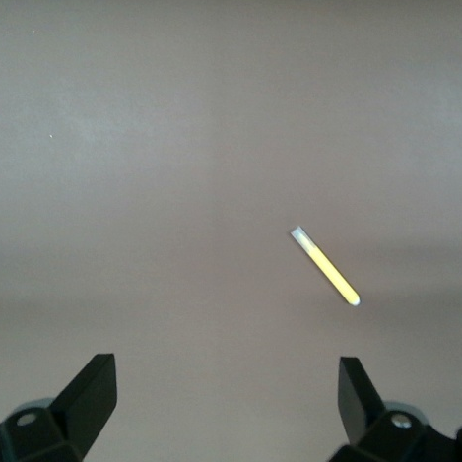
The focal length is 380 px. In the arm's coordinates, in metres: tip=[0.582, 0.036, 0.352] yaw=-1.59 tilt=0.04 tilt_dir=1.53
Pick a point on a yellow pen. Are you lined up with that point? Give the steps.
Yellow pen: at (325, 267)
Going straight down, the gripper lands at: (256, 241)
Offset right in the picture ≈ 0.092 m
Offset up in the picture ≈ -0.035 m
Picture right, in the arm's axes = (cos(yaw), sin(yaw)) = (cos(-1.59), sin(-1.59)) = (-0.019, -1.000)
Picture up, in the arm's axes = (-sin(yaw), cos(yaw)) = (1.000, -0.019)
Move = offset right · picture right + offset up · picture up = 0.092 · (-0.019, -1.000) + (-0.035) · (1.000, -0.019) = (-0.037, -0.091) m
Target = tip + move = (0.582, 0.036) + (-0.037, -0.091) = (0.545, -0.055) m
Distance to move = √((-0.037)² + (-0.091)²) = 0.098 m
Lined up (within 0.02 m)? 0.098 ≥ 0.02, so no
